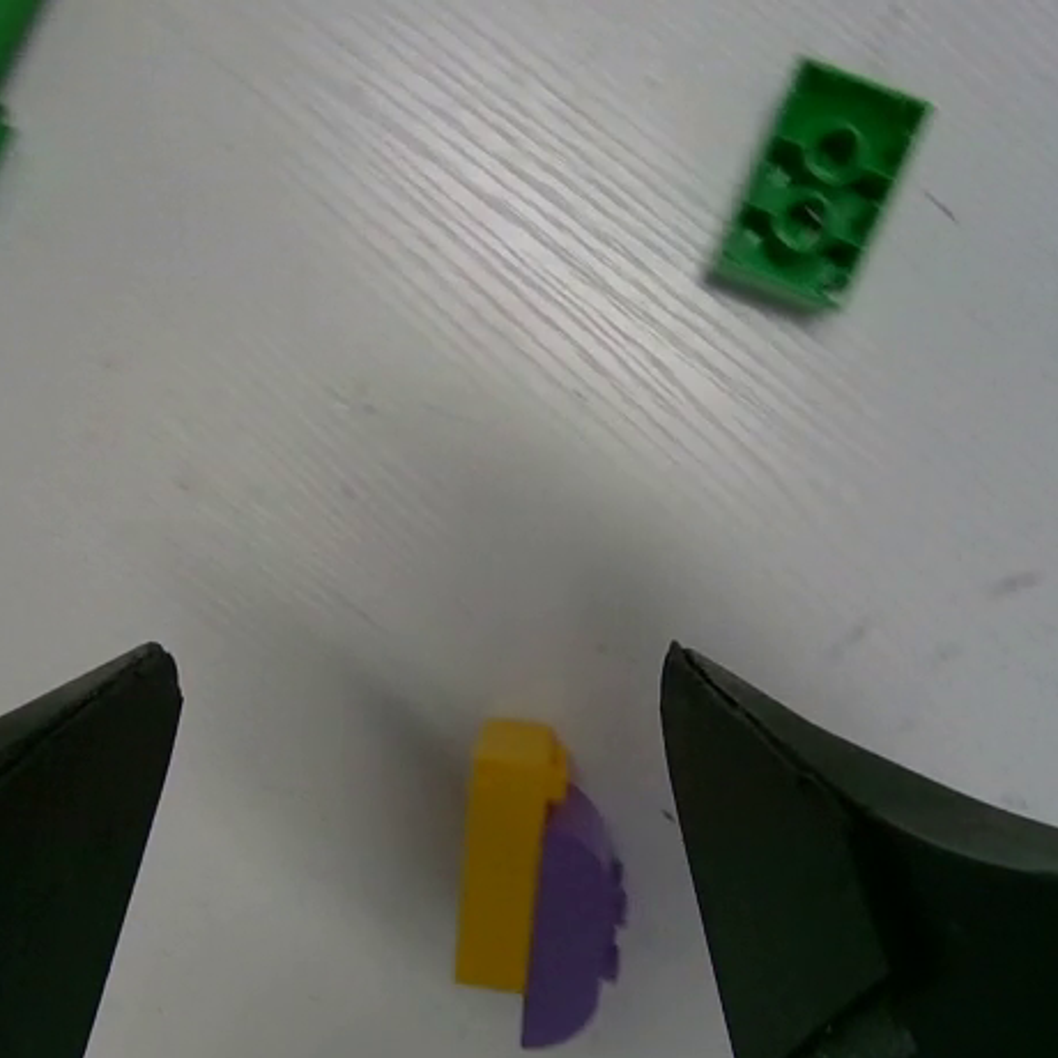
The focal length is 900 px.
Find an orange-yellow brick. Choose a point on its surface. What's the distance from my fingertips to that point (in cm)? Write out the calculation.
Where the fingertips would meet: at (417, 666), depth ≈ 14.9 cm
Orange-yellow brick: at (518, 780), depth ≈ 22.5 cm
Forward = object depth − fingertip depth = 22.5 − 14.9 = 7.6 cm
Right of the fingertips ≈ 2.2 cm
Down from the fingertips ≈ 3.7 cm
Total distance = √(forward² + right² + down²) = √(7.6² + 2.2² + 3.7²) = 8.7 cm
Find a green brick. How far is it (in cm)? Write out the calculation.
Position in the image: (806, 224)
Edge pixels: (758, 163), (883, 217)
Span in the image = √((883 − 758)² + (217 − 163)²) = 136 px
Physical span ≈ 3.1 cm
Distance from the camera = focal length × physical span ÷ span in the image = 900 × 3.1 ÷ 136 = 20.5 cm
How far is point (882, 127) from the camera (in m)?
0.201
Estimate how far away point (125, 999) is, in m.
0.288
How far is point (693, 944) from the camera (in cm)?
26.0
